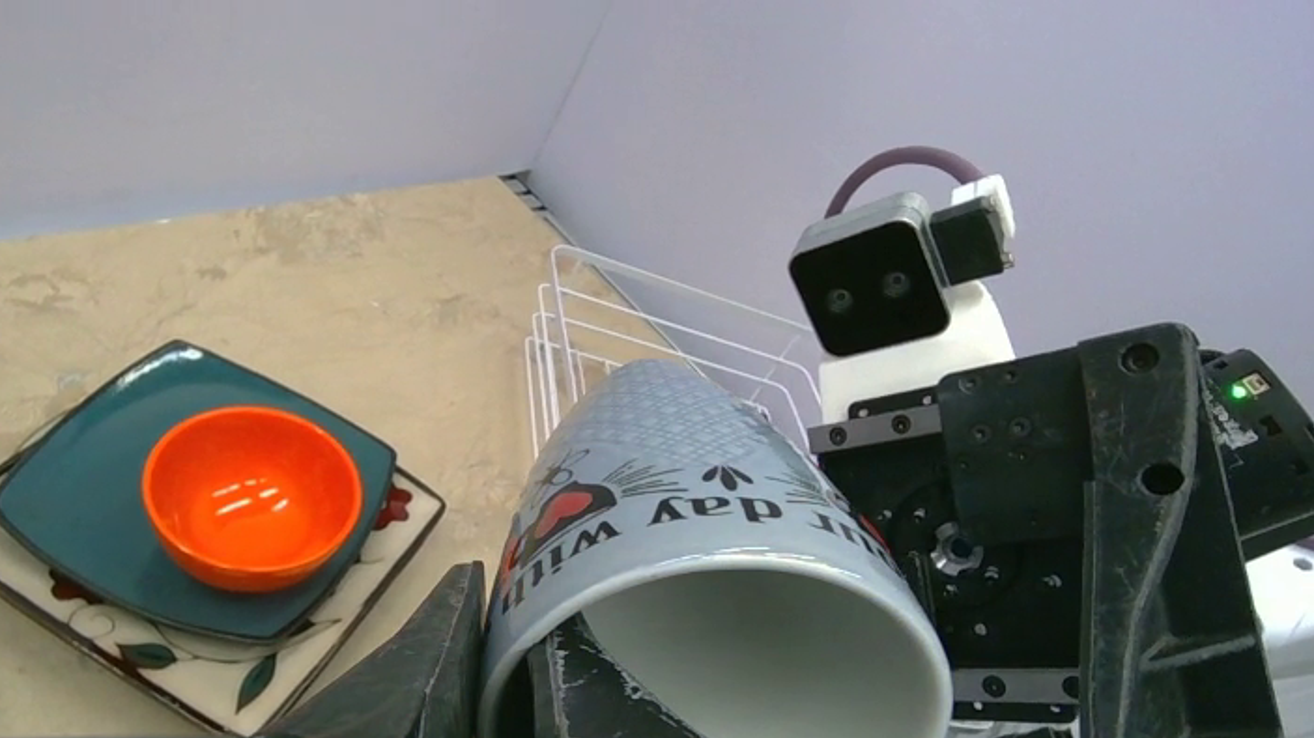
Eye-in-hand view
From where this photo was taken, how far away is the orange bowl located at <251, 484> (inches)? Approx. 18.2 in.
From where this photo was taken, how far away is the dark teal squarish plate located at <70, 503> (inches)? Approx. 17.2 in.
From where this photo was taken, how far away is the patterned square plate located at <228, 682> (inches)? Approx. 16.7 in.
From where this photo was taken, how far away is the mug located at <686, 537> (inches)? Approx. 4.2 in.
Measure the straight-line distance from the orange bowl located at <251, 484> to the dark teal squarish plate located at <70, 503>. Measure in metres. Approx. 0.094 m.
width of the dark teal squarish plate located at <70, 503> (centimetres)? Approx. 18.6 cm.
